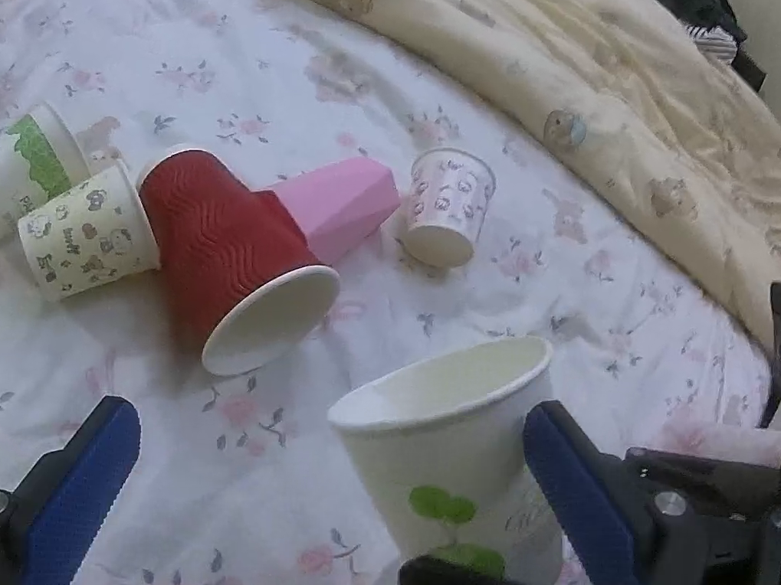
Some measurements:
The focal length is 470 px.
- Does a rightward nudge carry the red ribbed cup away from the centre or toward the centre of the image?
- Toward the centre.
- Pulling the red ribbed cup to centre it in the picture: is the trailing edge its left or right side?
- Left.
